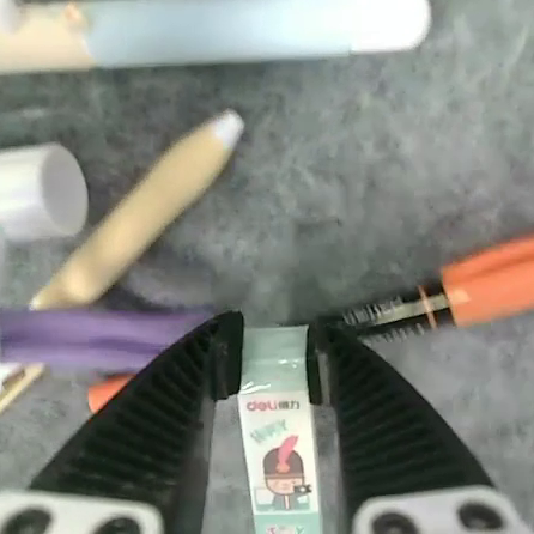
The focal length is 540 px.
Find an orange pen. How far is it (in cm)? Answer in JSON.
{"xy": [515, 273], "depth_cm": 12.8}
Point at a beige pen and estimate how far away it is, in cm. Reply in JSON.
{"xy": [145, 216], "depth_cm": 12.5}
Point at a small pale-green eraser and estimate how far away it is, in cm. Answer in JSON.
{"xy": [277, 419], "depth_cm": 12.8}
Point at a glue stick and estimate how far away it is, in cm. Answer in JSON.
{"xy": [6, 190], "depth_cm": 11.2}
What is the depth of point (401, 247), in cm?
13.5
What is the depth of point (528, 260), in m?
0.129
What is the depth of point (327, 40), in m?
0.109
